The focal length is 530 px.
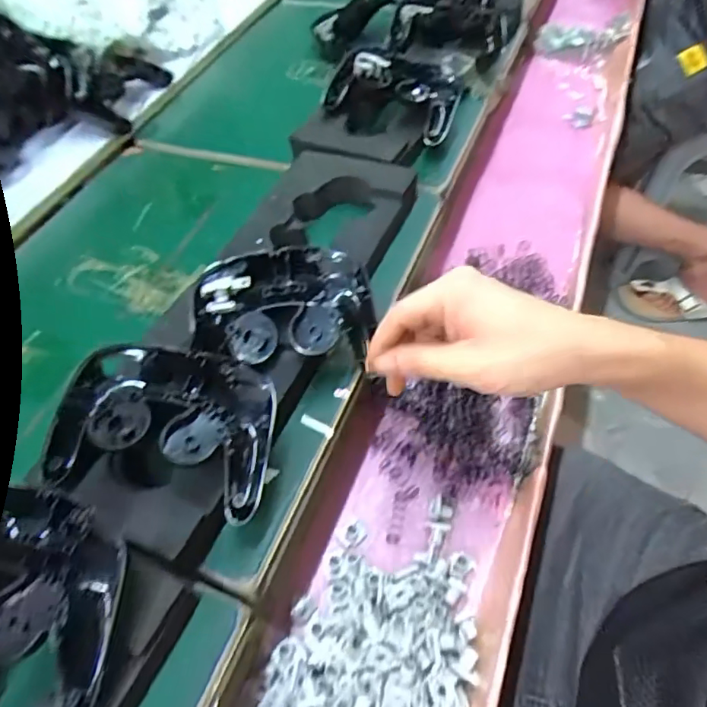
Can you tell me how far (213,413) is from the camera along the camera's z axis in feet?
1.13

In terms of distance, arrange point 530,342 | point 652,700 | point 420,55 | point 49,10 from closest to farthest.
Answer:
point 530,342 → point 652,700 → point 420,55 → point 49,10

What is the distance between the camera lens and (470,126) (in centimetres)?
61.6

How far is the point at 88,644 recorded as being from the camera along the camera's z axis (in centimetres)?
27.4

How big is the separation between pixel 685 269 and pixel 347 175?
3.459 ft

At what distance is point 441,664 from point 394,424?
0.646 ft

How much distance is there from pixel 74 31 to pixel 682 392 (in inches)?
31.38

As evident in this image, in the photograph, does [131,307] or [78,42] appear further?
[78,42]

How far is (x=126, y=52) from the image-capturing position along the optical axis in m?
0.71

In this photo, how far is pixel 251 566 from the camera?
0.33 metres

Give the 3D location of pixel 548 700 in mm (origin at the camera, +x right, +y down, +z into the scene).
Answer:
(150, 267, 407)

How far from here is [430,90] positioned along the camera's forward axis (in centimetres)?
58.5

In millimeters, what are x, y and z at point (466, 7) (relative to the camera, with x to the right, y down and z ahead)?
(146, -448, 684)

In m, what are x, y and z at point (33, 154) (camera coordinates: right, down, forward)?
(-0.386, -0.240, 0.639)

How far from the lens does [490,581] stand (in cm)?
39.9

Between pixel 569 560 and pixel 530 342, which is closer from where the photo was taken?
pixel 530 342

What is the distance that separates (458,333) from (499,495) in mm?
186

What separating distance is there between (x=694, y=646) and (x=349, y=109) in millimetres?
569

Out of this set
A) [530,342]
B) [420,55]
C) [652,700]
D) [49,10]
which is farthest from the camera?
[49,10]

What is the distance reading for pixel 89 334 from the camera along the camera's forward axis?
1.535 feet

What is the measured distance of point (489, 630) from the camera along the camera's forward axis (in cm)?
37.6

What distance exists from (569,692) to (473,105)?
1.986 ft

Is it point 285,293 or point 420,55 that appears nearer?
point 285,293
